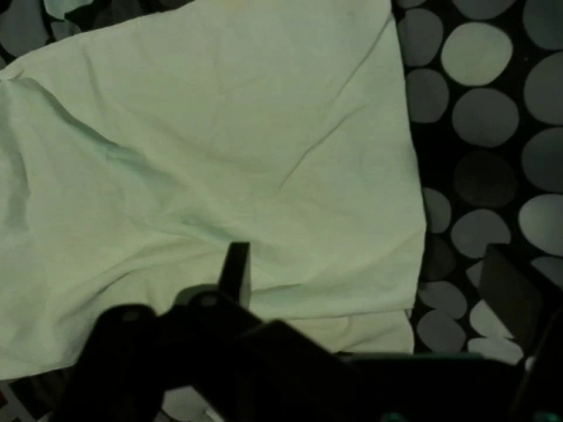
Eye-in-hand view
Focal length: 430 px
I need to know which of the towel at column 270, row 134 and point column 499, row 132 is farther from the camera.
The towel at column 270, row 134 lies farther out.
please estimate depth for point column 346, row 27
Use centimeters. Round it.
It's about 32 centimeters away.
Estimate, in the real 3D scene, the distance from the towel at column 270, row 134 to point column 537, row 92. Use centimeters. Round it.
About 20 centimeters apart.
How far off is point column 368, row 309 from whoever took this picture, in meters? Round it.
The camera is 0.35 meters from point column 368, row 309.
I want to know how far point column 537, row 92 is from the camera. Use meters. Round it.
Roughly 0.27 meters.
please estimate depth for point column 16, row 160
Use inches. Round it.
21 inches or so.
